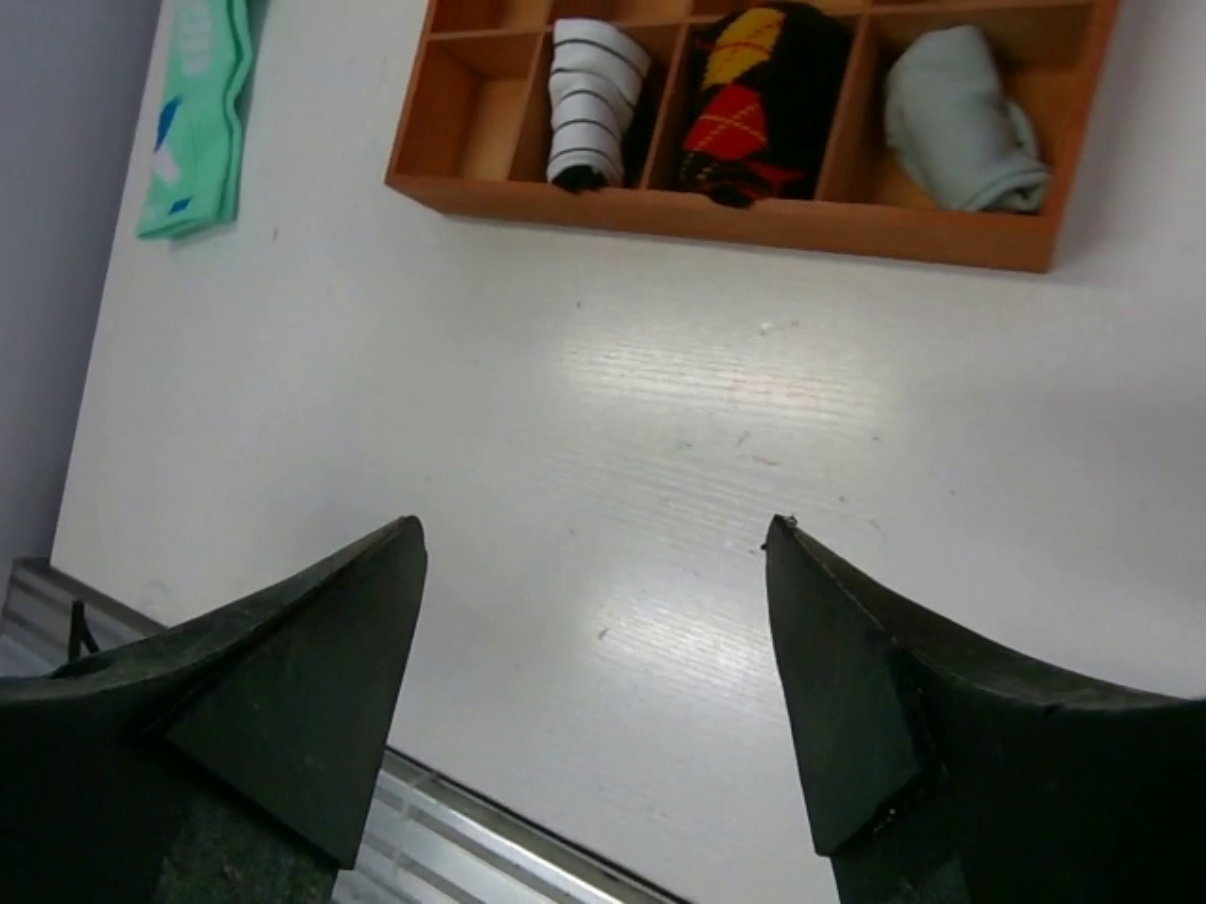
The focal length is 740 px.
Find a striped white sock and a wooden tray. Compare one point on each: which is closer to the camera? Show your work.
Striped white sock: pixel (600, 66), depth ≈ 36.2 cm
Wooden tray: pixel (472, 149), depth ≈ 45.5 cm
Comparison: 36.2 < 45.5
Closer: striped white sock
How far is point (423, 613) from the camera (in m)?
0.447
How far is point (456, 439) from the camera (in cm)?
44.6
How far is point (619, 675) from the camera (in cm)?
38.2
